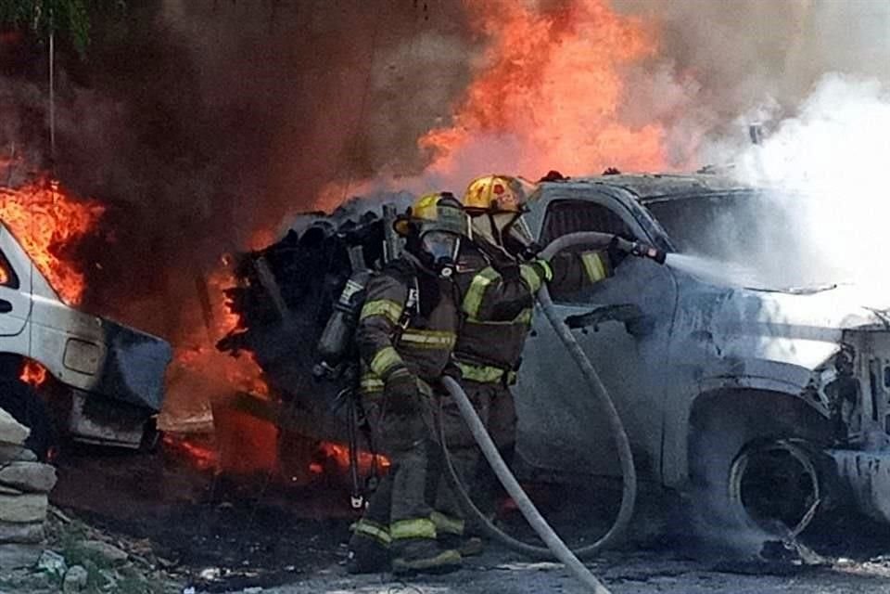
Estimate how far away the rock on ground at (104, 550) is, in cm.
1482.2
